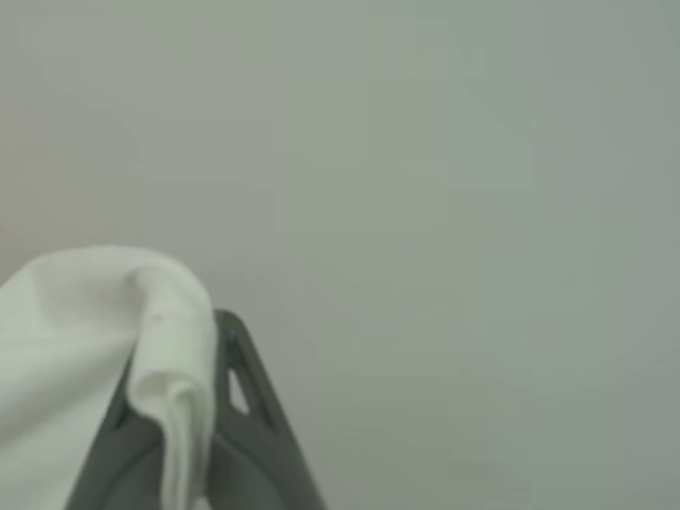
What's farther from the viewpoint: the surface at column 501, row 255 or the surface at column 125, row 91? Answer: That's the surface at column 501, row 255.
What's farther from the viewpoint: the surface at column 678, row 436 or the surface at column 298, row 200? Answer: That's the surface at column 678, row 436.
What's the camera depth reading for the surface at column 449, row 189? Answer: About 10.9in from the camera.
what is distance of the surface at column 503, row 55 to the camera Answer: Somewhere near 10.1in.
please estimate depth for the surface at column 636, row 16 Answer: It's about 10.0in away.
